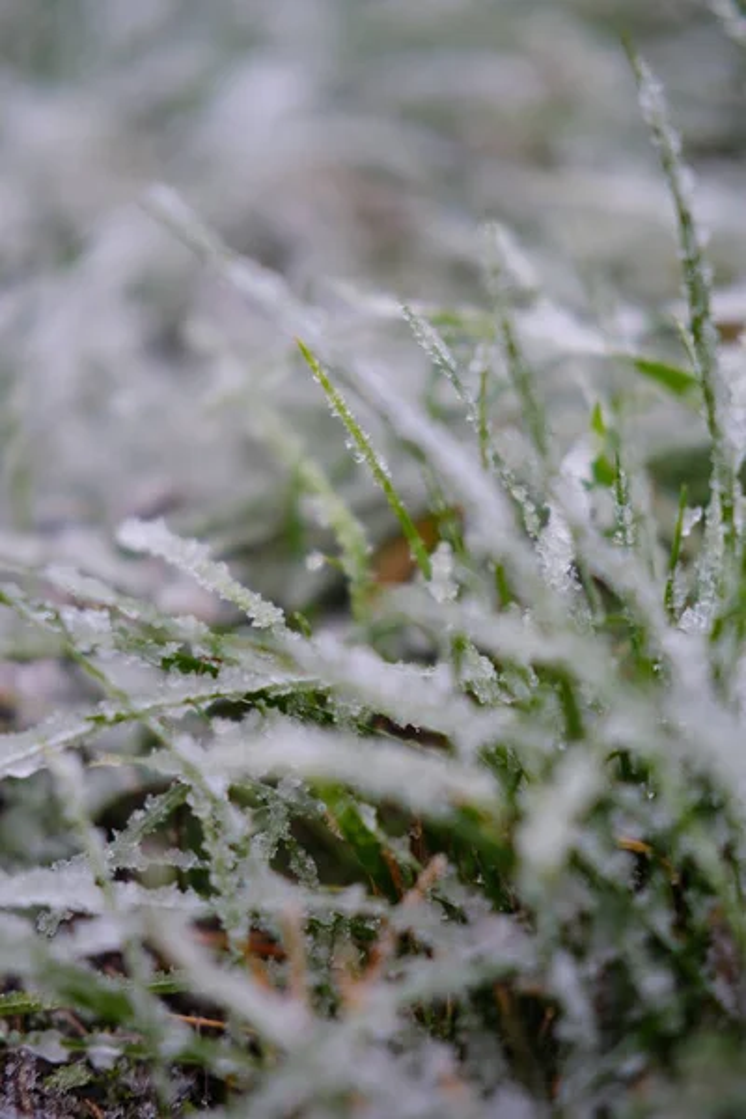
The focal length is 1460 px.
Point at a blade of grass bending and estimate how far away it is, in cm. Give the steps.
Pixel: (692, 284)
Edges: (629, 45), (733, 545)
Size in the image = √((733 − 629)² + (545 − 45)²) = 511 px
Actual size ≈ 5.5 cm
Depth = focal length × actual size / size in the image = 1460 × 5.5 / 511 = 15.7 cm
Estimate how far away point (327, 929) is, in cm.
15.8
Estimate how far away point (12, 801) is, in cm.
21.7
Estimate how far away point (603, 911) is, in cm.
13.8
